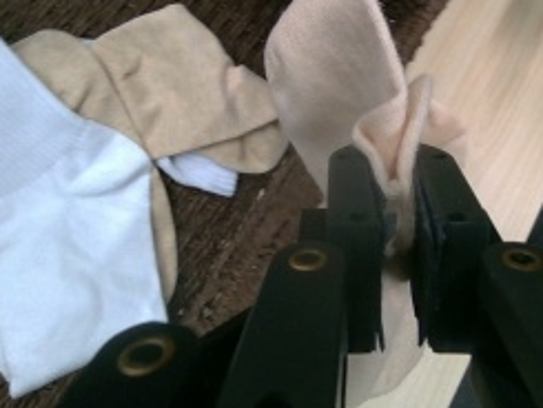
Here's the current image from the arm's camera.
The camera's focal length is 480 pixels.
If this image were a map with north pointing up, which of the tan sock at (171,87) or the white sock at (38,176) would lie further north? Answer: the tan sock
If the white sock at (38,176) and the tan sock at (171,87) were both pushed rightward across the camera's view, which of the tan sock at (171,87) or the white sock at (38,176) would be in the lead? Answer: the tan sock
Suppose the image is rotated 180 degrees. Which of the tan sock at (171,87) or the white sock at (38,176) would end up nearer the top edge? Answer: the white sock
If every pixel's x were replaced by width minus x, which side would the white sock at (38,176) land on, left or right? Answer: right
